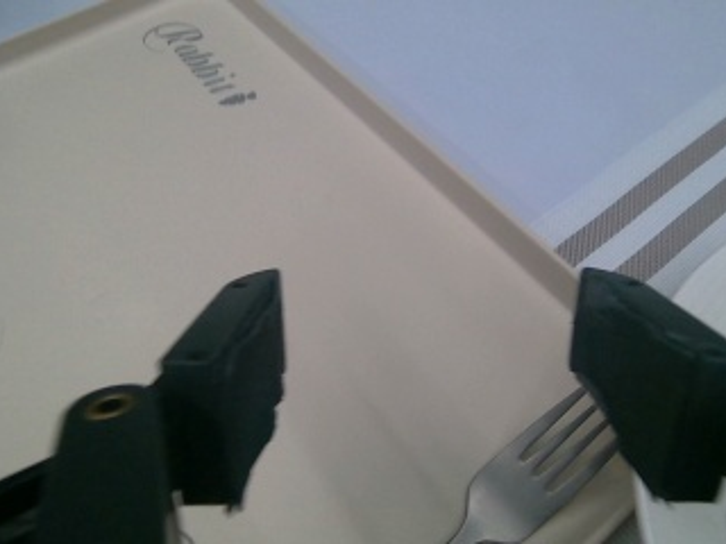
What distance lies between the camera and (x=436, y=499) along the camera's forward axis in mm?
156

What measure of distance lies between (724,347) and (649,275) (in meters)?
0.139

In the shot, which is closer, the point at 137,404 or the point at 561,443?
the point at 137,404

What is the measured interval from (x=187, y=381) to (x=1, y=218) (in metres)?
0.228

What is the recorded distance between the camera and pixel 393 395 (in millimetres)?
175

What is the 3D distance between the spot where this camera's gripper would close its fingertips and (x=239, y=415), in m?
0.051

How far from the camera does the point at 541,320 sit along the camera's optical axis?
7.25 inches

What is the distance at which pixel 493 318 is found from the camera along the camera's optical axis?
18.7 cm

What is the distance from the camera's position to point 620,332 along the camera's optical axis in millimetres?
83

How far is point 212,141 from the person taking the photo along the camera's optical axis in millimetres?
253

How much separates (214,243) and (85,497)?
0.174 m

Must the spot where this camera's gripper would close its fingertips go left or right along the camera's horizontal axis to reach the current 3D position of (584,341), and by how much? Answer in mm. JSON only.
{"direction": "right", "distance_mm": 29}

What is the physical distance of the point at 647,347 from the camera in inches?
3.00

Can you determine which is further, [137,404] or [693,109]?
[693,109]

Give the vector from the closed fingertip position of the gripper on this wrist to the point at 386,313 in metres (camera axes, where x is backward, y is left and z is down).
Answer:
(-0.080, 0.004, 0.008)

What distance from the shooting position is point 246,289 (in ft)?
0.302

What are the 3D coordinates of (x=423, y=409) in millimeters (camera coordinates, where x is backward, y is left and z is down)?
(-172, -21, 48)

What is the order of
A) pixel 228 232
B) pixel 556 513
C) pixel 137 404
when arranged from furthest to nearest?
1. pixel 228 232
2. pixel 556 513
3. pixel 137 404

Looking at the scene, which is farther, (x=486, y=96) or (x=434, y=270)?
(x=486, y=96)

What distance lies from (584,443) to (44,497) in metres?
0.155

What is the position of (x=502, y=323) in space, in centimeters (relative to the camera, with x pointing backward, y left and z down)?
(-18.6, -5.3, 1.9)

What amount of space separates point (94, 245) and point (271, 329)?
173mm

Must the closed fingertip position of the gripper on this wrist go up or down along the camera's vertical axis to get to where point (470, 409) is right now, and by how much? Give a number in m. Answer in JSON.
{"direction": "down", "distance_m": 0.039}

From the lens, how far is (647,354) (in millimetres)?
76

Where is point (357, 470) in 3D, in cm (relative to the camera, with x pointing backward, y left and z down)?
(-16.3, 0.2, 6.6)

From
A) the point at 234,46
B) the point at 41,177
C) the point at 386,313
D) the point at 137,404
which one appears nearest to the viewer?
the point at 137,404

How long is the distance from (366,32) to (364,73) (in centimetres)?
3.9
